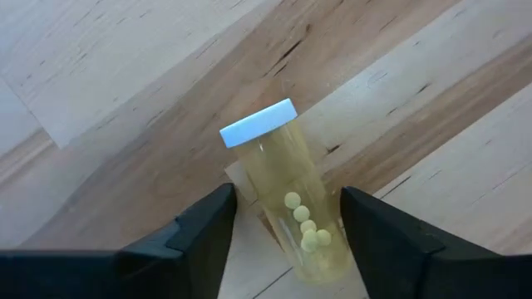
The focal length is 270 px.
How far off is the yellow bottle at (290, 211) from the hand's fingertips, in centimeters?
1.7 centimetres
